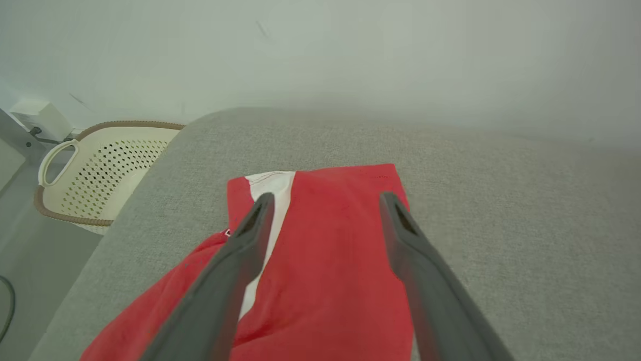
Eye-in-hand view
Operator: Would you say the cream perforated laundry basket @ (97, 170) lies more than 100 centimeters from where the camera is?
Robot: No
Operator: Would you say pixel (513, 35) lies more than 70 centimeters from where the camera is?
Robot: No
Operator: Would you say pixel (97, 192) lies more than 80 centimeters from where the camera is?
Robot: No
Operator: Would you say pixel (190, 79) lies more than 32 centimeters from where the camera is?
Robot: Yes
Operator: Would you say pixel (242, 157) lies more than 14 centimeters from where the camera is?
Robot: Yes
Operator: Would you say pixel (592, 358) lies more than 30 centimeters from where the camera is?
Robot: No
